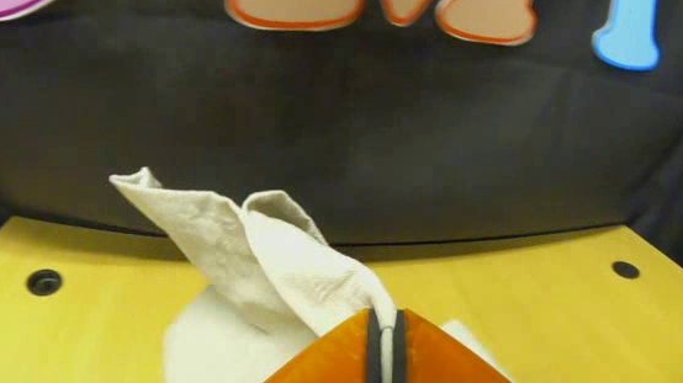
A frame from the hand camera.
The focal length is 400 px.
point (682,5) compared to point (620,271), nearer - point (682,5)
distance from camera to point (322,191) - 17.2 in
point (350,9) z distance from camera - 12.2 in
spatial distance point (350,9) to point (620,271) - 23.0 in
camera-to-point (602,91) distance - 16.4 in
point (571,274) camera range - 20.0 in
